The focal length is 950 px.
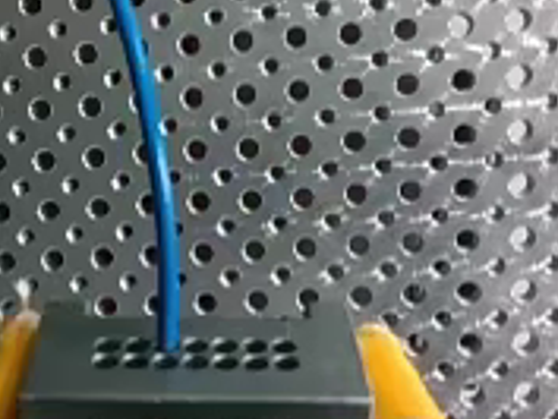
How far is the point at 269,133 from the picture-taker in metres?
0.363

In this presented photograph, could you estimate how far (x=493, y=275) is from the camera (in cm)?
37.0

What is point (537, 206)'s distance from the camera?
0.366 m

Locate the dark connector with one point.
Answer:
(193, 379)

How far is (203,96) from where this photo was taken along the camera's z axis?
1.186 ft

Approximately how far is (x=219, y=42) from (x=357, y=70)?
0.053m

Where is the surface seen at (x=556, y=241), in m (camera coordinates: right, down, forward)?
(0.103, 0.012, 0.368)

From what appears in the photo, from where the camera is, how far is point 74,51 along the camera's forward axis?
1.179 ft

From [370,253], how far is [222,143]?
2.79 inches

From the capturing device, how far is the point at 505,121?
0.362 metres

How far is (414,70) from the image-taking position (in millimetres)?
360

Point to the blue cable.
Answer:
(143, 111)

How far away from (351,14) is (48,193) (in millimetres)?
135

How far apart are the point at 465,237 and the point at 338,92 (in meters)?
0.074

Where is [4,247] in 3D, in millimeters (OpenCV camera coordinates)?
(-109, 15, 370)

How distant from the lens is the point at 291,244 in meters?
0.368
